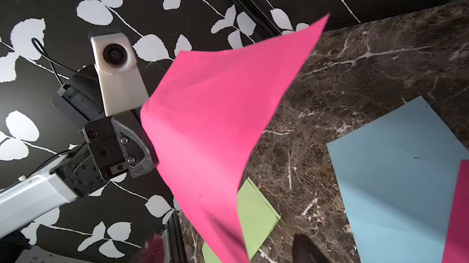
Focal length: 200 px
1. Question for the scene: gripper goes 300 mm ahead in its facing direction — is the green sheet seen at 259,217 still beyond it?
No
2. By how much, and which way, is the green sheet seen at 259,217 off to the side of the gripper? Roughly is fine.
Right 0.07 m
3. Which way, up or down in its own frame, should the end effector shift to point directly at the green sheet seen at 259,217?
Down
